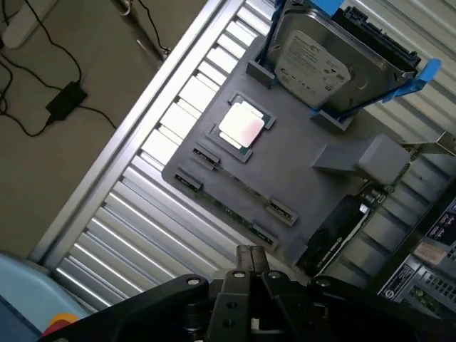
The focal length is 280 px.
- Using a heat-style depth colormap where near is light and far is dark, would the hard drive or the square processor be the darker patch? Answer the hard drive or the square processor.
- The square processor
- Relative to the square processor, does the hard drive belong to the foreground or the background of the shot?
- The foreground
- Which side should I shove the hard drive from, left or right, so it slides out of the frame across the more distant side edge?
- Right
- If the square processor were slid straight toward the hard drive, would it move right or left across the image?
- Right
